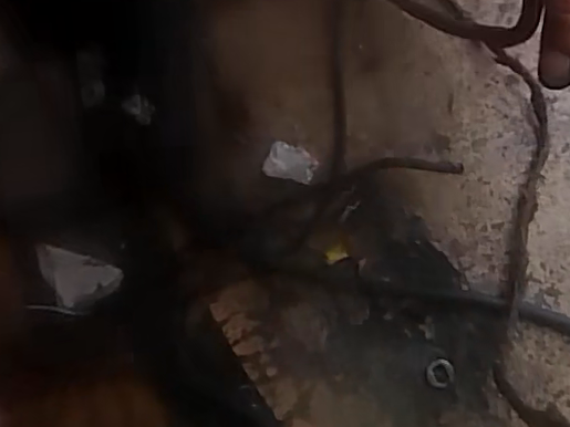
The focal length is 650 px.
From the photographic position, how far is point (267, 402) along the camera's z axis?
537mm

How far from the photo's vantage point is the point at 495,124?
533mm

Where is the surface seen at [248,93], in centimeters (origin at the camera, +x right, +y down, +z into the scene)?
(-3.1, -10.5, 56.8)

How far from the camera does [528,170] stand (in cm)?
52.0

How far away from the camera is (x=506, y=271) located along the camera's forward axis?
1.678ft

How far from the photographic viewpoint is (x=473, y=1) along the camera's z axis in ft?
1.818

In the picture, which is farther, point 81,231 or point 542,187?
point 81,231

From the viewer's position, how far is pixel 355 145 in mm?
551

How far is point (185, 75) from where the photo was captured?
0.558 m

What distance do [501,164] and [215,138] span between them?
244 mm

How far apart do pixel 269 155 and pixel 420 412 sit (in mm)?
244

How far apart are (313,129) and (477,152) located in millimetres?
143

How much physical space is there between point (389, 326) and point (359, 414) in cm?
7.2

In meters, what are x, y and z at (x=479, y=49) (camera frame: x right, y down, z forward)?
(0.170, -0.144, 0.544)

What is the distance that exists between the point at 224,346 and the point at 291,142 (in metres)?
0.180

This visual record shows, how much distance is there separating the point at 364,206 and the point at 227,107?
145mm

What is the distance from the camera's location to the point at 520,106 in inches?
20.91

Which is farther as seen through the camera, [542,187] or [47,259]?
[47,259]

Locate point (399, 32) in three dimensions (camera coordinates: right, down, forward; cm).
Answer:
(10.2, -16.3, 56.7)

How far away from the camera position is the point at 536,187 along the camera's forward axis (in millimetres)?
512
